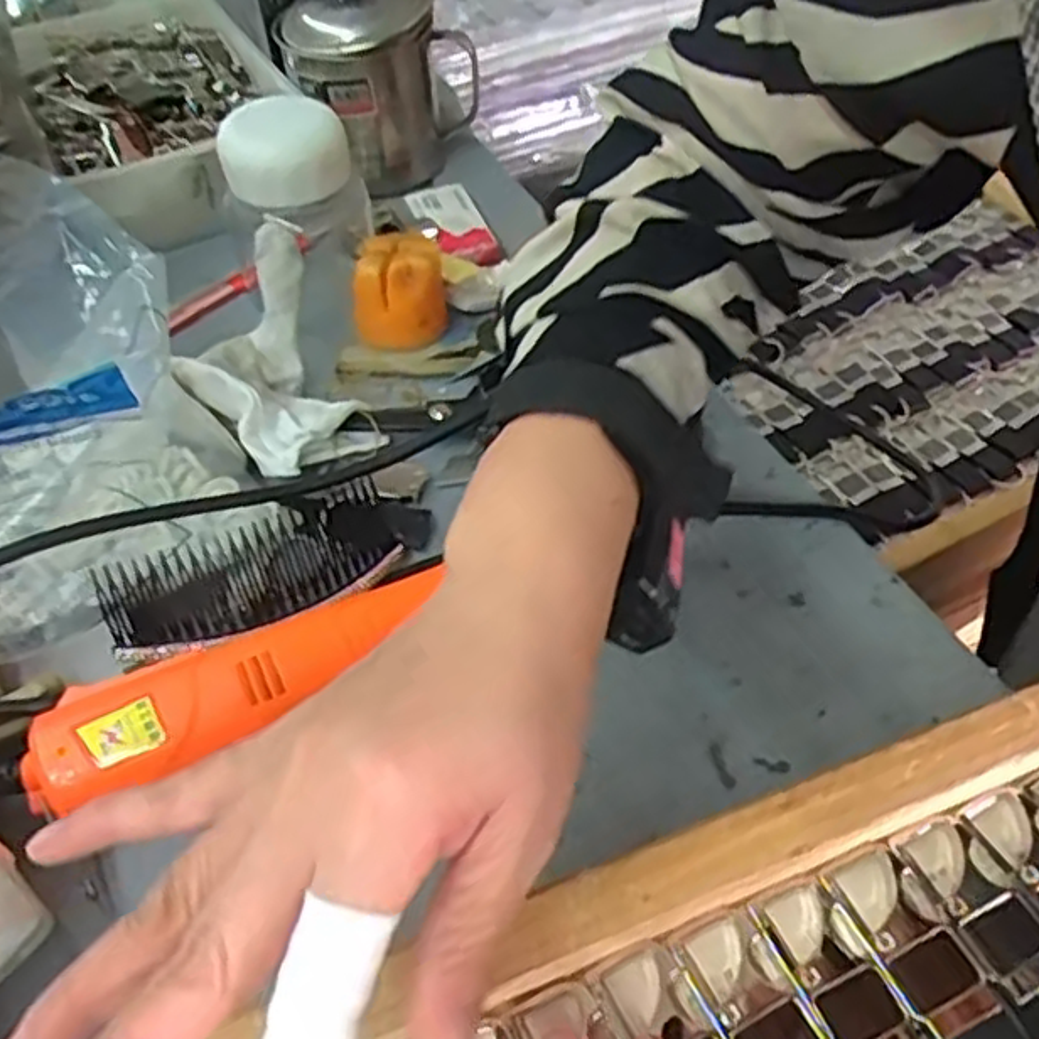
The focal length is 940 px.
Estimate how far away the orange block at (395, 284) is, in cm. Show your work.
Edge pixels: (400, 231), (400, 351)
Real size ≈ 6.3 cm
Size in pixels = 351 - 231 = 120 px
Depth = focal length * real size / size in pixels = 940 * 6.3 / 120 = 49.4 cm
